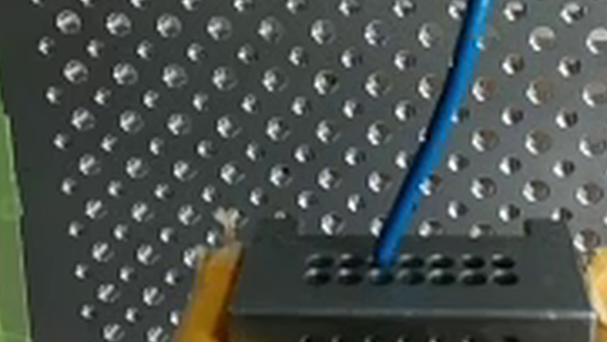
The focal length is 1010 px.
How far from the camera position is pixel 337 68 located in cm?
37.8

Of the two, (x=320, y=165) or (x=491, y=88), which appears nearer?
(x=491, y=88)

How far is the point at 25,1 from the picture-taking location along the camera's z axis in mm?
397

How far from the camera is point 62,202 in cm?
43.3

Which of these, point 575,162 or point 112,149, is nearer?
point 575,162

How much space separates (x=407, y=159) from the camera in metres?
0.388

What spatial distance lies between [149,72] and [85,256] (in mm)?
93

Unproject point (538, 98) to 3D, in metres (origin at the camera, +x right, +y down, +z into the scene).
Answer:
(0.086, -0.026, 0.363)

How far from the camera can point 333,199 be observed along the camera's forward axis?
1.316 feet

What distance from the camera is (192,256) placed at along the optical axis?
0.430 m

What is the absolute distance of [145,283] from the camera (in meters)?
0.440

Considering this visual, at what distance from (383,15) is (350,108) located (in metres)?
0.040

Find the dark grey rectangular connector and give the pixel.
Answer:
[414,293]

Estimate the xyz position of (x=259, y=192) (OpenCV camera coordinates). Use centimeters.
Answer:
(-1.7, 0.9, 41.0)

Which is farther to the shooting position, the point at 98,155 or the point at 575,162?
the point at 98,155

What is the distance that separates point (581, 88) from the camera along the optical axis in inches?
14.10

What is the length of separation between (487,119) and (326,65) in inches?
2.50

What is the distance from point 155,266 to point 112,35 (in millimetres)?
101
